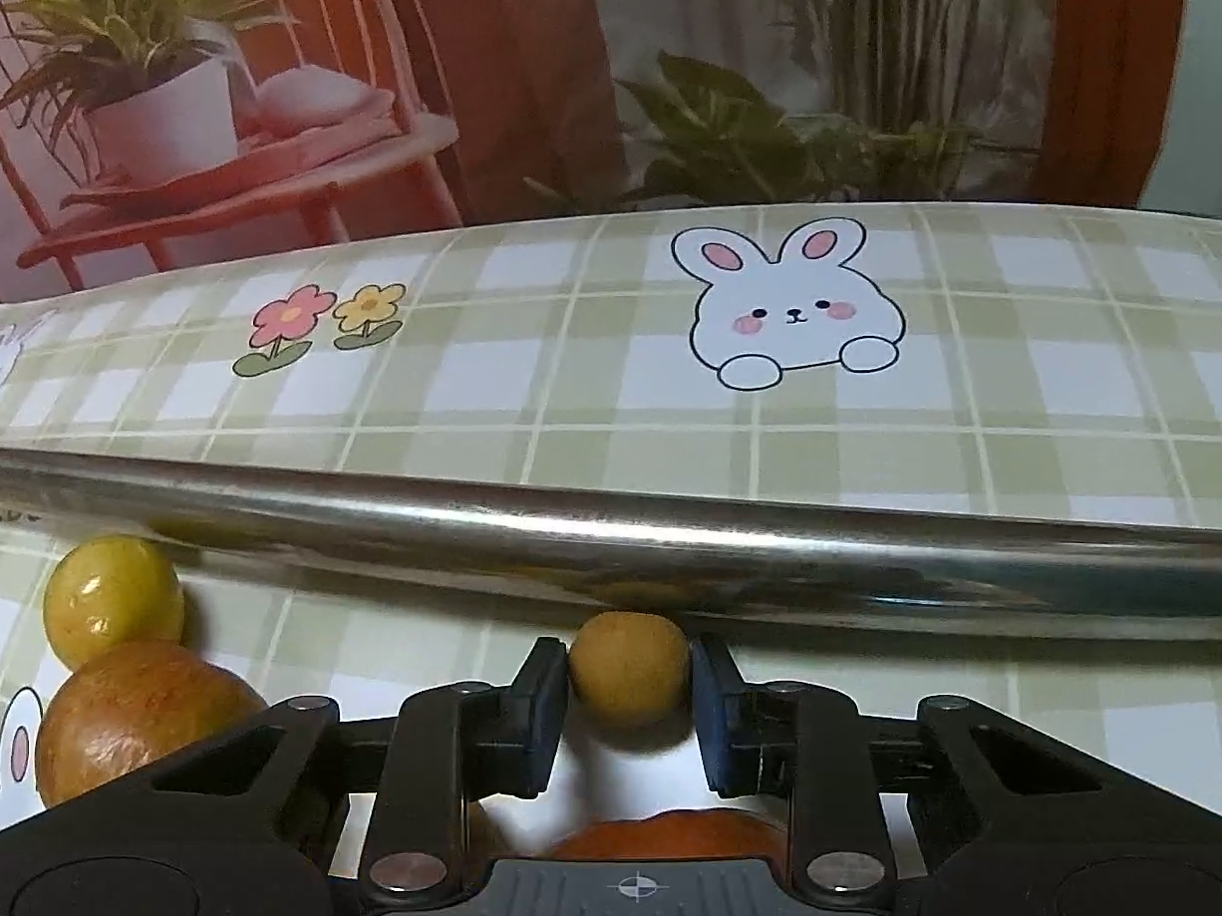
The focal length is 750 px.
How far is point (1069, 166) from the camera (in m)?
0.431
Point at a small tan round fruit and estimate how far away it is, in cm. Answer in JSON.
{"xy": [628, 669], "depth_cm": 13.7}
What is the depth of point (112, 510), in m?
0.217
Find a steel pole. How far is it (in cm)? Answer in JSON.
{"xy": [663, 545], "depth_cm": 16.9}
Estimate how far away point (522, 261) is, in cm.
29.1
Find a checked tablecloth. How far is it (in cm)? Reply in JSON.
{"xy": [563, 341], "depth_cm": 25.6}
